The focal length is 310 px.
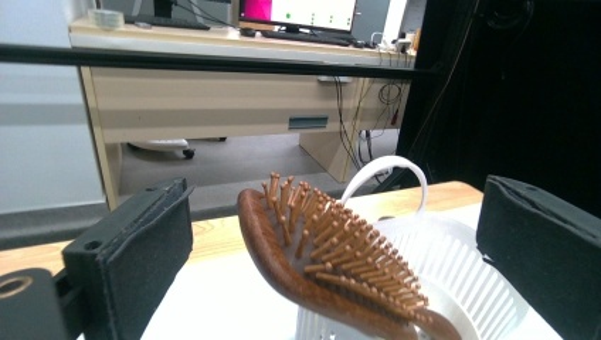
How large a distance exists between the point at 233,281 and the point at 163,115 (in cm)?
110.1

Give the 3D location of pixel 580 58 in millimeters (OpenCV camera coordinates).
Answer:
(962, -384, 1054)

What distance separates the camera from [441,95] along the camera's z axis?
1.285 meters

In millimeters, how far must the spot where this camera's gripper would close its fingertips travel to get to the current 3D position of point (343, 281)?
48

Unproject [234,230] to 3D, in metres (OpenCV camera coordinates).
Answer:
(-0.087, 0.078, 0.401)

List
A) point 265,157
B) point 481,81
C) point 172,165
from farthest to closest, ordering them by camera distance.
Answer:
point 265,157, point 172,165, point 481,81

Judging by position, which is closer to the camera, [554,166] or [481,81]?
[554,166]

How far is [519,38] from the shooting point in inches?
47.68

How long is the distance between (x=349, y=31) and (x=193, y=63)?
1.088m

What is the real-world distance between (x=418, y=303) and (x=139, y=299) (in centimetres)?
15.3

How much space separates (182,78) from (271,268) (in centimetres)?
122.0

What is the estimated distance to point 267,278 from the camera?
0.410 feet

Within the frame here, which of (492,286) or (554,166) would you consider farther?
(554,166)

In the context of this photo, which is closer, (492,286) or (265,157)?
(492,286)

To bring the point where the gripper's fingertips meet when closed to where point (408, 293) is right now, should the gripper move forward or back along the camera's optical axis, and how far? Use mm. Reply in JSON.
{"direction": "forward", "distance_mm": 53}

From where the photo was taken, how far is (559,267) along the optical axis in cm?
6.9

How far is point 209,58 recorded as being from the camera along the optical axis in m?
0.915

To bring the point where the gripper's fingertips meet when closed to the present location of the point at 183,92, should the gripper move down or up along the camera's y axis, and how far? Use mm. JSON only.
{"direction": "up", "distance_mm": 315}

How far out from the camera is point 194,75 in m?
1.201

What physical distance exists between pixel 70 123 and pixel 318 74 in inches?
35.39

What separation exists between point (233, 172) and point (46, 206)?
2.768ft

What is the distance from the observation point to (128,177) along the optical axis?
5.147 ft

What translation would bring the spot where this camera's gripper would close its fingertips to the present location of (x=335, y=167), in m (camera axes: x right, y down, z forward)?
(0.191, -0.021, 1.700)

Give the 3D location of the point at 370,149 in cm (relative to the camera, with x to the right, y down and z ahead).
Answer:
(40.8, -12.1, 180.6)

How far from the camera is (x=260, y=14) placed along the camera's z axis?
151.5 centimetres

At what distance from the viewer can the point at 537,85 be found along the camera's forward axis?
1187mm

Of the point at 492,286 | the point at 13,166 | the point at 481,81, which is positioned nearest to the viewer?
the point at 492,286
